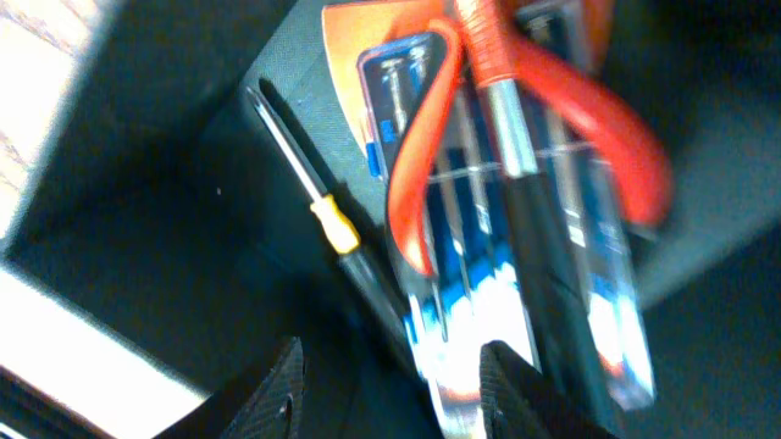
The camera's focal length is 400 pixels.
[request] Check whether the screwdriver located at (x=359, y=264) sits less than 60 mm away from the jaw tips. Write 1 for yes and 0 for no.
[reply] 0
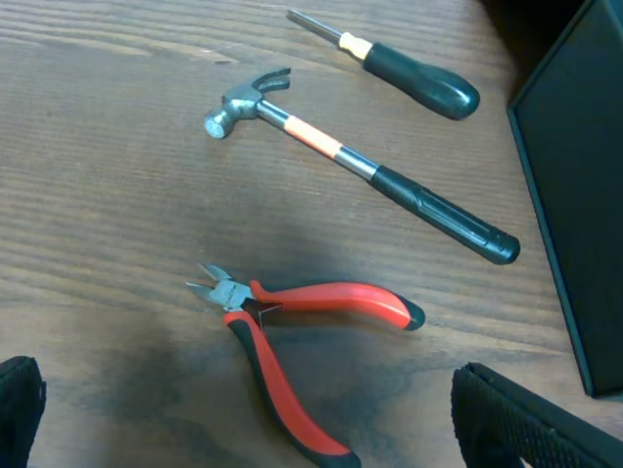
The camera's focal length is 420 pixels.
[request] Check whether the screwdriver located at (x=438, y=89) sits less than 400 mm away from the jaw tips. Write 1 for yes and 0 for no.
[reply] 1
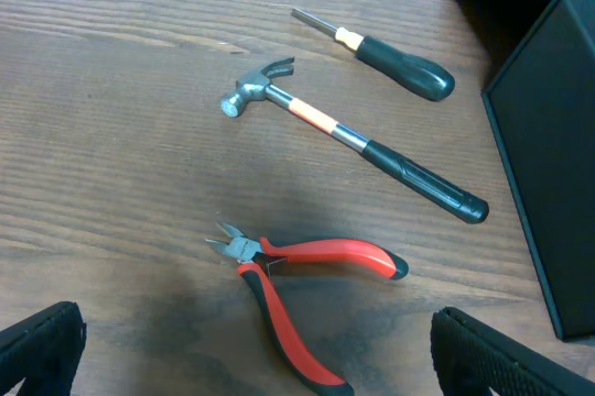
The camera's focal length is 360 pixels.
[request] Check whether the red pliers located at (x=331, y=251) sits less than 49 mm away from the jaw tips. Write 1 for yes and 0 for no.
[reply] 0
